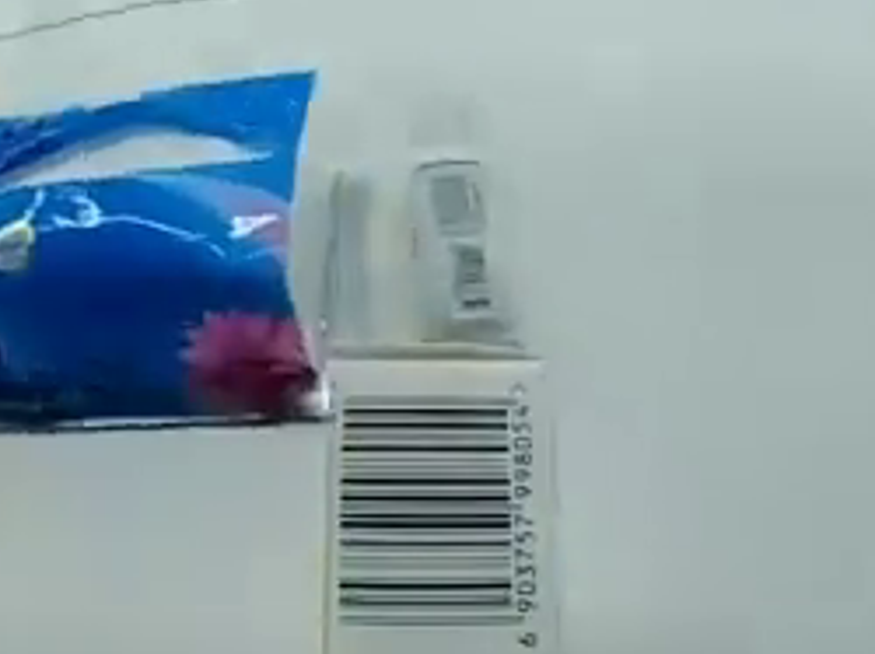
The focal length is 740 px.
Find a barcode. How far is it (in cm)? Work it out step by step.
Position in the image: (421, 540)
Endpoints: (428, 400), (428, 624)
Size in pixels = 624 - 400 = 224 px
Actual size ≈ 2.5 cm
Depth = focal length · actual size / size in pixels = 740 · 2.5 / 224 = 8.3 cm
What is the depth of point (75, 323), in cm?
20.1
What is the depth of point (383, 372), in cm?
8.7
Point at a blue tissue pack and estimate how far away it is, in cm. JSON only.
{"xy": [120, 295], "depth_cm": 19.5}
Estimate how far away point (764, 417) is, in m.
0.22
